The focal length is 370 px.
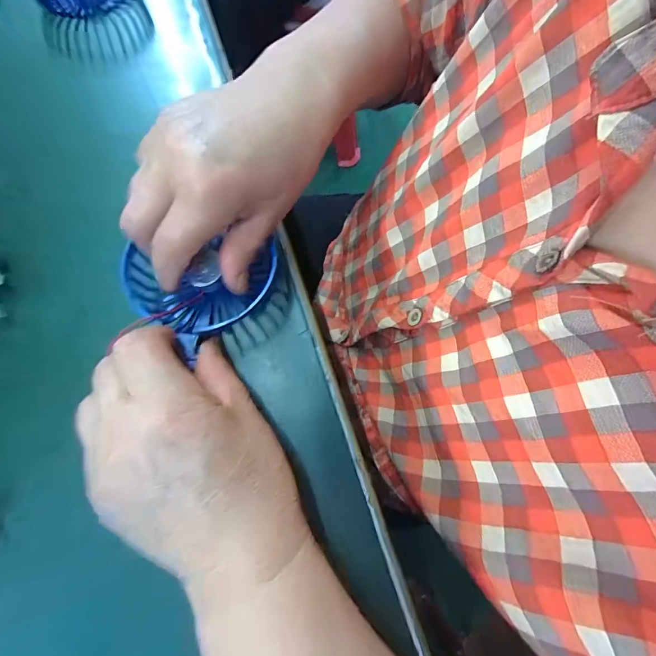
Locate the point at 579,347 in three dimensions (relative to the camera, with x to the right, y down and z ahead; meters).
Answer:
(0.112, 0.008, 0.160)

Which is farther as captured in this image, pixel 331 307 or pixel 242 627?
pixel 331 307

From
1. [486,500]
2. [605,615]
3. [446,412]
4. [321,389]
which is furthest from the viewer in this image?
[321,389]

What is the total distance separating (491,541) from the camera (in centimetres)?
19.1

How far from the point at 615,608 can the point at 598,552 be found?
0.065 ft

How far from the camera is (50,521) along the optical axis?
0.728 feet

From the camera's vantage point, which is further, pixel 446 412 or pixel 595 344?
pixel 446 412

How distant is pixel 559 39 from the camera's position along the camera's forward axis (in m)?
0.161

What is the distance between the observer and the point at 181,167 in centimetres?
17.3

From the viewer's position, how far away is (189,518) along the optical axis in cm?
15.5

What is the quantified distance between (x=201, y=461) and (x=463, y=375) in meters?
0.151

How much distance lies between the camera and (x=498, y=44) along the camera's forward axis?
0.656 ft

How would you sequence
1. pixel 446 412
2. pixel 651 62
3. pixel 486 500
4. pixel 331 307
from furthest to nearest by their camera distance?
pixel 331 307 → pixel 446 412 → pixel 486 500 → pixel 651 62

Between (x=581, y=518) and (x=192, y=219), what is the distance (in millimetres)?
229

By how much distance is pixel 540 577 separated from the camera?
0.548 feet

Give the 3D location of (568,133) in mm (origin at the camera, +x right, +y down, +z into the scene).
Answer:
(110, -89, 160)

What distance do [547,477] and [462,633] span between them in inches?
19.57

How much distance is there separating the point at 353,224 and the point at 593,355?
9.64 inches

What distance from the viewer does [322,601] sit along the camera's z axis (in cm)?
15.8

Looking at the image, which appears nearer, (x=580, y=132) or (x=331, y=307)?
(x=580, y=132)

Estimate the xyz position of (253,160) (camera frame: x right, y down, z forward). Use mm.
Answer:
(-37, -84, 181)

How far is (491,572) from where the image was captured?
184 millimetres

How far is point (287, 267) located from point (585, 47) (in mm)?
192
